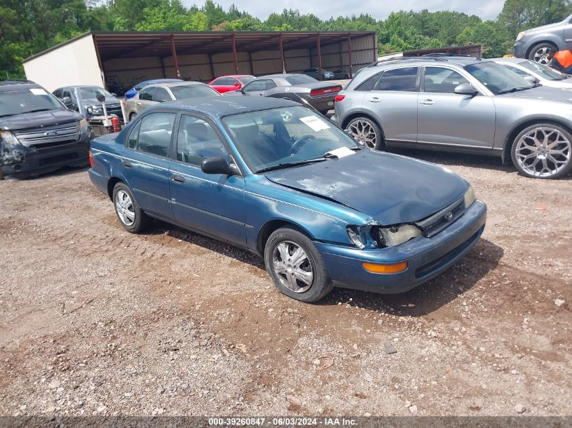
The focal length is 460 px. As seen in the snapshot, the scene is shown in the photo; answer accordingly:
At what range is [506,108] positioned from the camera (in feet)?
21.7

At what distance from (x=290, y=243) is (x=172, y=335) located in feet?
3.86

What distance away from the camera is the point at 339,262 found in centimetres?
344

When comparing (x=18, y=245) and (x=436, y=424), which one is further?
(x=18, y=245)

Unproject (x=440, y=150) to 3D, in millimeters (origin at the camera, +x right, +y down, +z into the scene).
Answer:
(2535, -1045, 7516)

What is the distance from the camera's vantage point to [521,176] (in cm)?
682

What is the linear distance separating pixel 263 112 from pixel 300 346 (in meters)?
2.46

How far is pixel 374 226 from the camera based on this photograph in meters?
3.39

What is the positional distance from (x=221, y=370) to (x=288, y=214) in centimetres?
129

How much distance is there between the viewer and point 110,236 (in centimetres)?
580

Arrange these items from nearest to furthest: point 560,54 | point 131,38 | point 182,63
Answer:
point 560,54 < point 131,38 < point 182,63

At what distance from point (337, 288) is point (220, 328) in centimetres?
111

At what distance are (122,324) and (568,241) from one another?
428 centimetres

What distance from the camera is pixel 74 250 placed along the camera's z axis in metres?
5.47

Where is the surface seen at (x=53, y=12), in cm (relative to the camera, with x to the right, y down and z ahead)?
(-2686, -2327, 5278)

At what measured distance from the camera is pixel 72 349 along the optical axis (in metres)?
3.50

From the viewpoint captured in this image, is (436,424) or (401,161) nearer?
(436,424)

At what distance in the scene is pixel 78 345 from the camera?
3.54m

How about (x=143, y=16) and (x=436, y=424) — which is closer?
(x=436, y=424)

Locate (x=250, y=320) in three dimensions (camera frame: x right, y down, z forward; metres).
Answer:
(-0.29, 0.86, 3.69)

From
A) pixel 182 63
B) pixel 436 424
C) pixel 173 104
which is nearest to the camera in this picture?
pixel 436 424

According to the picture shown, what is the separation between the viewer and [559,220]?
16.7 ft

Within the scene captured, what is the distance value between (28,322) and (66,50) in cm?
2600
